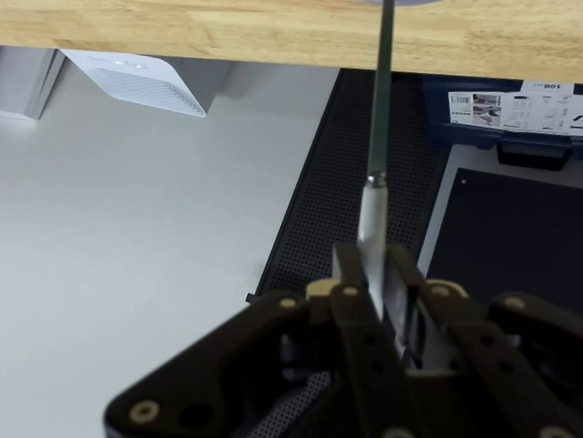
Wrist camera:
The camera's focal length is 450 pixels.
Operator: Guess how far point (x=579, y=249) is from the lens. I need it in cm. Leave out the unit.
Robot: 76.5
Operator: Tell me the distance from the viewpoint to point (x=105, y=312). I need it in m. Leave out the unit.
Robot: 1.208
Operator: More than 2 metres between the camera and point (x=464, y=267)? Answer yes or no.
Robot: no
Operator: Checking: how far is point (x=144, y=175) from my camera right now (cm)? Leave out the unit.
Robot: 129.8
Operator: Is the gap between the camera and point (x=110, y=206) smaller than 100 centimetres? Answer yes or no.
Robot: no
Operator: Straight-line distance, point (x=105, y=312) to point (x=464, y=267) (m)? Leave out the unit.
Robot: 0.925
